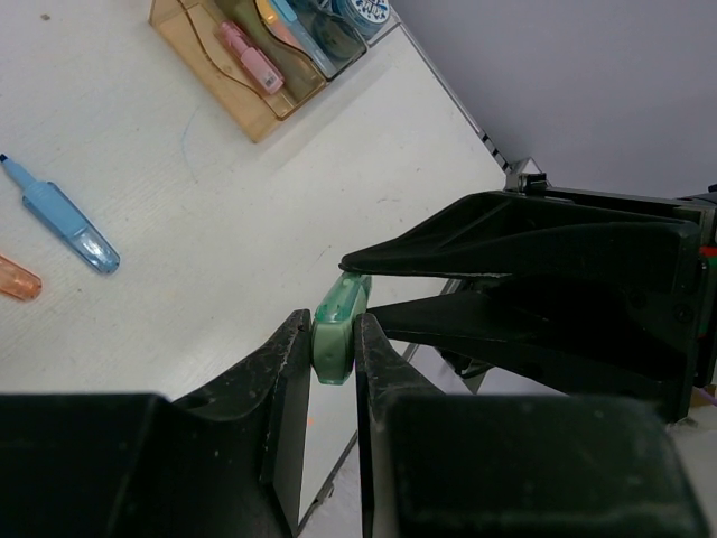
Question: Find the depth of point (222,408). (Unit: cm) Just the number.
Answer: 6.9

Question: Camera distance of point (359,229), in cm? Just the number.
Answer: 52.3

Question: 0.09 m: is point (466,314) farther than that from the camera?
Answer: yes

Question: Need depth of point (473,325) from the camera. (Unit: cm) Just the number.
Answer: 18.2

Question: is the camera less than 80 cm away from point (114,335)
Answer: yes

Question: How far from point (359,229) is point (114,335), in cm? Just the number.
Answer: 28.1

